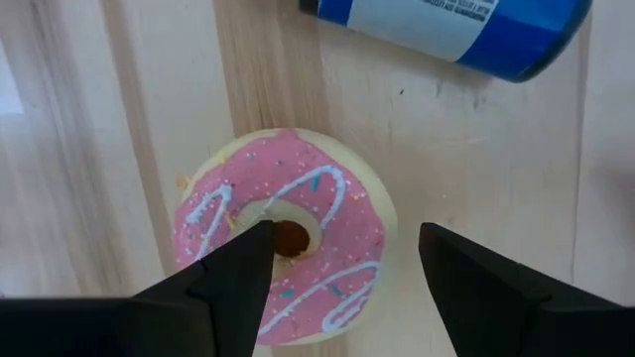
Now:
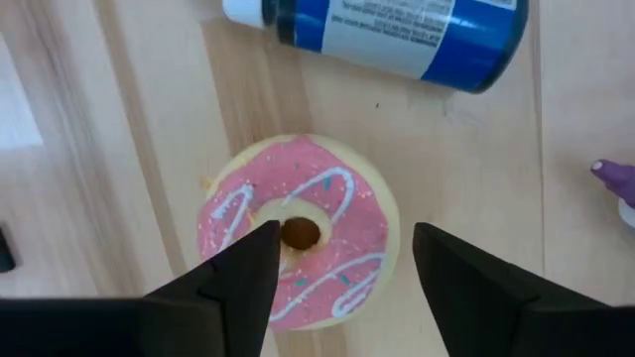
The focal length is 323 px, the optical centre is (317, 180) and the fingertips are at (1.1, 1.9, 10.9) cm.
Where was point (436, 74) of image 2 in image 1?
[475, 57]
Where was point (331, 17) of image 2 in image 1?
out of view
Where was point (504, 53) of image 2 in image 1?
[561, 36]
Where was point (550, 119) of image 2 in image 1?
[594, 117]
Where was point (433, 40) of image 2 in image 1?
[481, 12]
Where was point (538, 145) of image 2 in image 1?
[577, 145]
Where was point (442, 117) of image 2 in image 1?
[472, 109]
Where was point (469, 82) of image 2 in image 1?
[513, 69]
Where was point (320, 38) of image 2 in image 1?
[349, 6]
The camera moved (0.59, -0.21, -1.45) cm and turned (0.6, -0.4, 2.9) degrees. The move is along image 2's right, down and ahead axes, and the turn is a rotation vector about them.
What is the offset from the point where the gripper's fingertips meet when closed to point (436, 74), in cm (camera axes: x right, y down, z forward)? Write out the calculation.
Same point in image 1: (475, 57)
Lens distortion: small
With the camera's turn undone = (475, 57) rotated by (-0.6, 0.4, -2.9) degrees = (471, 53)
Shift in x = 471 - 436 = 35 px
Pixels from centre = 471 - 317 = 154 px
Depth = (focal length × move right - pixels from centre × move ahead) / shift = (323 × 0.59 - 154 × (-1.45)) / 35 = (190.57 - (-223.3)) / 35 = 413.87 / 35 = 11.8 cm
Right of the camera = (x - centre x) × depth / focal length = (436 - 317) × 11.8 / 323 = 4.3 cm
Down from the camera = (y - centre y) × depth / focal length = (74 - 180) × 11.8 / 323 = -3.9 cm
Offset = (right, down, depth) - fingertips = (4.3, -3.9, 11.8) - (1.1, 1.9, 10.9) = (3.2, -5.8, 0.9) cm
Between the fingers? no
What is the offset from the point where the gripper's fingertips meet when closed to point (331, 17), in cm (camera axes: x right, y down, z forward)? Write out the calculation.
Same point in image 1: out of view, so can't triangulate
Estimated depth ≈ 10.2 cm
Right of the camera = (x - centre x) × depth / focal length = (331 - 317) × 10.2 / 323 = 0.4 cm
Down from the camera = (y - centre y) × depth / focal length = (17 - 180) × 10.2 / 323 = -5.1 cm
Offset = (right, down, depth) - fingertips = (0.4, -5.1, 10.2) - (1.1, 1.9, 10.9) = (-0.7, -7.0, -0.7) cm
Between the fingers? no
